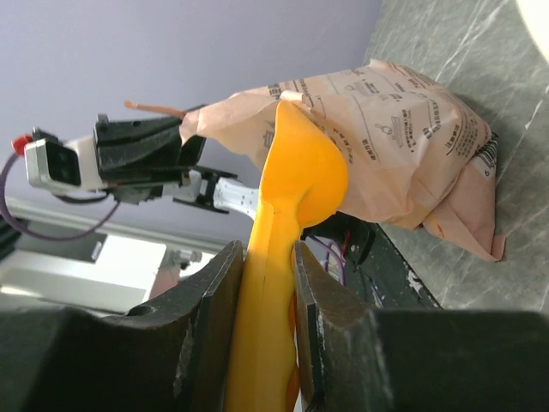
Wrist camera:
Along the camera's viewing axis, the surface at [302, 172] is 18.1 centimeters out.
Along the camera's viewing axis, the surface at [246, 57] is 72.8 centimeters out.
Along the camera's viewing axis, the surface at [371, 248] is 47.8 centimeters out.
